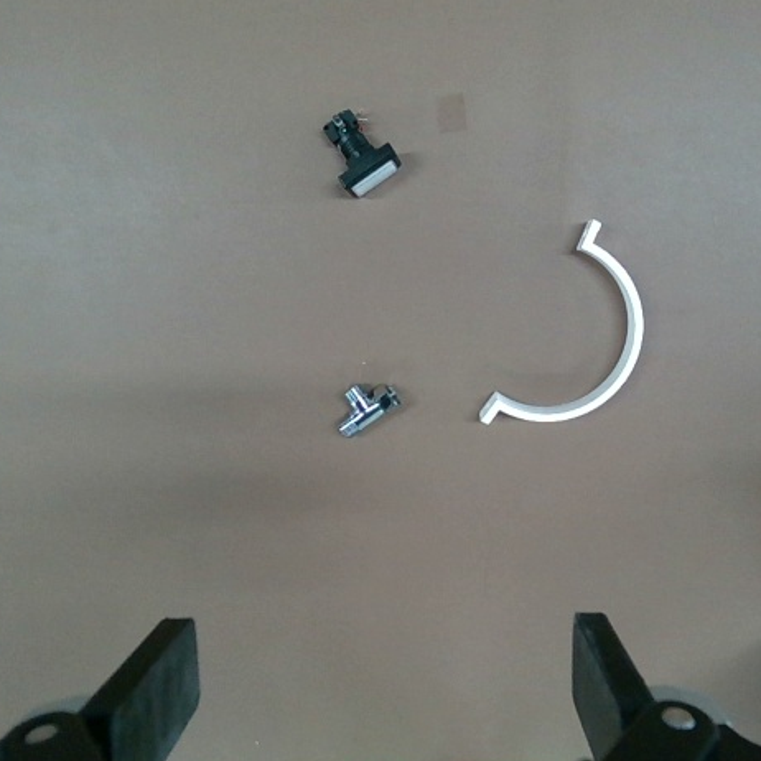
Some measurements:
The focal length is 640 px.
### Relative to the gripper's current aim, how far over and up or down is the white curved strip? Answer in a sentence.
Correction is 2.8 in right and 0.6 in up.

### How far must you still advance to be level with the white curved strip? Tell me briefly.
Roughly 15.6 in ahead of the tips.

